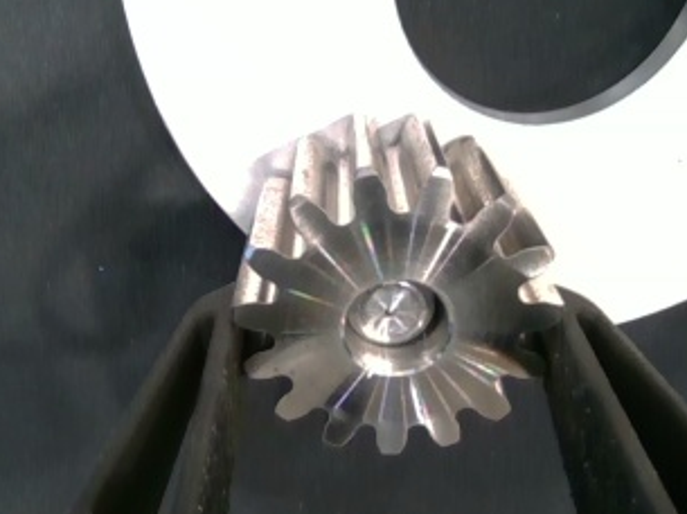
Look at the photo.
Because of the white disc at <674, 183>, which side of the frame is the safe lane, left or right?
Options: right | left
left

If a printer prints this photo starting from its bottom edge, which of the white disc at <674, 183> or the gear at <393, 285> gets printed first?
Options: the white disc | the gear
the gear

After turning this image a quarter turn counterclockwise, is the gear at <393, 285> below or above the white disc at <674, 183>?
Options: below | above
below

